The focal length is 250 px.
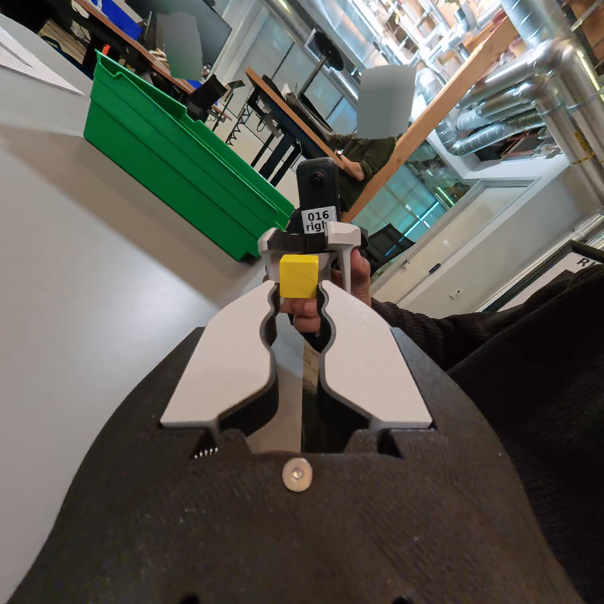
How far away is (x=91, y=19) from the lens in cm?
175.4

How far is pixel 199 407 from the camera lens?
0.07 m

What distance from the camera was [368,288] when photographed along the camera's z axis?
0.26 metres

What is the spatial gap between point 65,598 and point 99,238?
0.27m

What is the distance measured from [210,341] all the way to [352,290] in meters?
0.19

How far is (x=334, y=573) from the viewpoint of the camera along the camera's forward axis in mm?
38

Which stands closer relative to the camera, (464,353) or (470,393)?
(470,393)

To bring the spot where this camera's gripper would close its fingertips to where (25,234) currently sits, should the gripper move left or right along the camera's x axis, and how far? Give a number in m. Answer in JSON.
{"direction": "left", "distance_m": 0.199}

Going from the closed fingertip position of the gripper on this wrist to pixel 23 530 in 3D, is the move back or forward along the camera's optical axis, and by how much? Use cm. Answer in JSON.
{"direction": "back", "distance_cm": 4.9}

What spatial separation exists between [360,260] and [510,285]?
10.854 feet

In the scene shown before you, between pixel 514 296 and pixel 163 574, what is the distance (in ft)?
2.96

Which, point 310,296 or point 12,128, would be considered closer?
point 310,296

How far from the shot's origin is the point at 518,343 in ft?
0.95

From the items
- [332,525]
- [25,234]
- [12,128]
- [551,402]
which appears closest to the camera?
[332,525]

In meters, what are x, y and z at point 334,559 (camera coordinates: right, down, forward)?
(0.005, 0.040, 0.040)

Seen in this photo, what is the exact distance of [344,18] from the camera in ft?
12.67

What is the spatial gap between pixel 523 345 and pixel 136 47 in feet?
10.32

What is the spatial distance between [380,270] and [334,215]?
4652 millimetres

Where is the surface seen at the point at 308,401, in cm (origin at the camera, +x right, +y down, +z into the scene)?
(0.8, 12.5, 31.9)

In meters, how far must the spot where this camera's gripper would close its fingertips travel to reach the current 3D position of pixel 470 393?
0.27

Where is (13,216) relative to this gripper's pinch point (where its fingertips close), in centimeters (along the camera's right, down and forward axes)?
(-21.2, -5.3, 4.3)

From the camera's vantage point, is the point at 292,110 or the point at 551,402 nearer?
the point at 551,402

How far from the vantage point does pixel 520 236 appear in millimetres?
2681

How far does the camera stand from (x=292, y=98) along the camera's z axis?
1487 mm

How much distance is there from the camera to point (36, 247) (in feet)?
0.60

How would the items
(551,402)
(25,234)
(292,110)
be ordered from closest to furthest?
(25,234), (551,402), (292,110)

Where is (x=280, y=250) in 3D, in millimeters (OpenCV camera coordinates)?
(-16, -38, 187)
